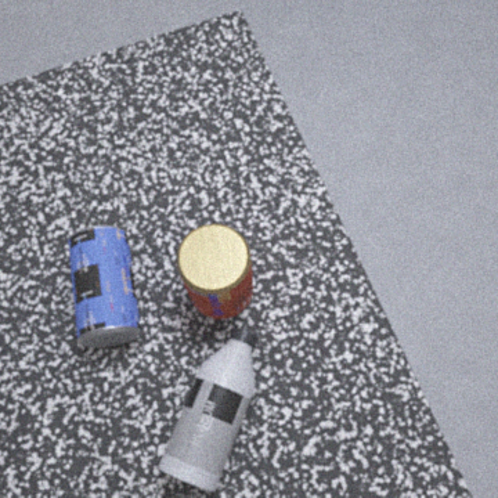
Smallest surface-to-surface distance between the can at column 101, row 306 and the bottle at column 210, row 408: 7.7 centimetres
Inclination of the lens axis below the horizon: 69 degrees
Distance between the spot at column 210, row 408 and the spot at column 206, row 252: 15.3 centimetres
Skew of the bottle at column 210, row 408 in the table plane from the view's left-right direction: 68 degrees
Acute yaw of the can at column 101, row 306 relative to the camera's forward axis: 6 degrees
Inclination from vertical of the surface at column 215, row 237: 90 degrees
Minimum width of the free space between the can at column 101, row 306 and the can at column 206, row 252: 5.6 centimetres
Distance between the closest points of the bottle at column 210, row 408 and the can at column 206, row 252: 1.8 centimetres
